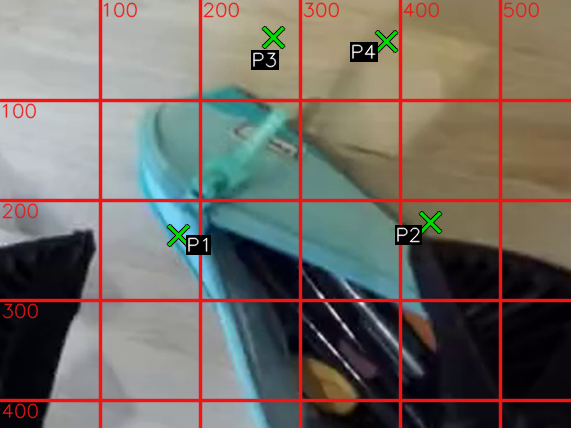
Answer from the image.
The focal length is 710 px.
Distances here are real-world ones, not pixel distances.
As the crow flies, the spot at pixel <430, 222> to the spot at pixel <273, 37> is 127 mm.
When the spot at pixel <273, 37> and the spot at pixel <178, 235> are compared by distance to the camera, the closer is the spot at pixel <178, 235>.
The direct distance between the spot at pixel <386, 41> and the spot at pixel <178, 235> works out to 148 mm.
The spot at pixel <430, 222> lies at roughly 368 mm from the camera.
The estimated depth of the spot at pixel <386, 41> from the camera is 358 mm.
